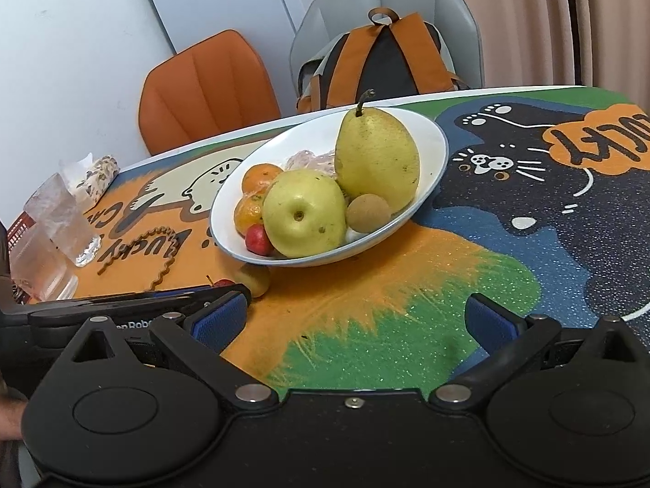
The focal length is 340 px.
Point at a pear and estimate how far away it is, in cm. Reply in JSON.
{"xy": [376, 153], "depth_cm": 21.1}
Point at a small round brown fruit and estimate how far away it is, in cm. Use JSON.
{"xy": [368, 213], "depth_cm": 21.2}
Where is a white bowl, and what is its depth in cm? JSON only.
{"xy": [317, 134], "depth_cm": 35.2}
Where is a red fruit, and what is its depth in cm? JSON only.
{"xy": [256, 239], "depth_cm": 24.1}
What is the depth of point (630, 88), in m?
1.142
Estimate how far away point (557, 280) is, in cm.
17.9
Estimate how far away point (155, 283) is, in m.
0.290
